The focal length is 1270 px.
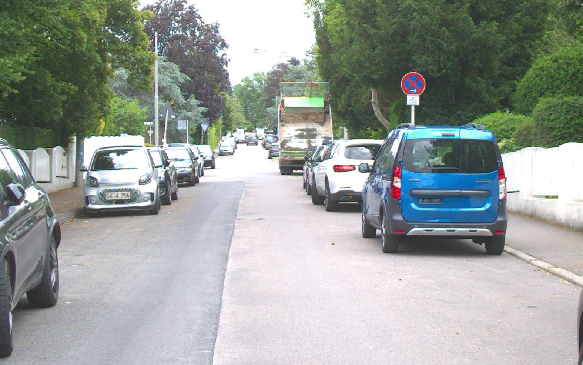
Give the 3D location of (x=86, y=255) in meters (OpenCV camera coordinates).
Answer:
(-2.93, 1.04, 18.09)

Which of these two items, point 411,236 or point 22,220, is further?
point 411,236

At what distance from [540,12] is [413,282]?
3122 centimetres

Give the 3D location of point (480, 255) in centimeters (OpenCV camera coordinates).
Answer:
(268, 102, 1807)

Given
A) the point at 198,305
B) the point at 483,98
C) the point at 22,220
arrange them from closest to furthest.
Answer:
the point at 22,220 → the point at 198,305 → the point at 483,98

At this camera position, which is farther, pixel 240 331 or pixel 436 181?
pixel 436 181

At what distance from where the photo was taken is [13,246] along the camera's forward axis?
30.6ft

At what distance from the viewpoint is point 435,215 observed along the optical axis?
17301 millimetres

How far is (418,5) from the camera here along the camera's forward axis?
40.7 meters

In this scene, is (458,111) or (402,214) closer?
(402,214)

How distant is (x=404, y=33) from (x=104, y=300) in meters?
30.0

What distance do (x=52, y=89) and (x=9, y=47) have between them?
7.47 m

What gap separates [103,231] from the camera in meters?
23.4

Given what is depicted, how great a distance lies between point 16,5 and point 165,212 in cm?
609

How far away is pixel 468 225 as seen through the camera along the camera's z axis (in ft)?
56.7

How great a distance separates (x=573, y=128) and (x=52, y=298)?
65.3ft

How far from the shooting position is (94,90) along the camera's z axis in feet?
124

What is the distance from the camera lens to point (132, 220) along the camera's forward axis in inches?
1061

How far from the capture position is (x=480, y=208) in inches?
681

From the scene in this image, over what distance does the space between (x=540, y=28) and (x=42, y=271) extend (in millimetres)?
35660

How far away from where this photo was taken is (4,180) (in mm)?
10414

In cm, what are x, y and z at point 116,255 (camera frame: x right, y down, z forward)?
(-247, 102, 1790)

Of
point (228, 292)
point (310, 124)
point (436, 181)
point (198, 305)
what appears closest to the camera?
point (198, 305)
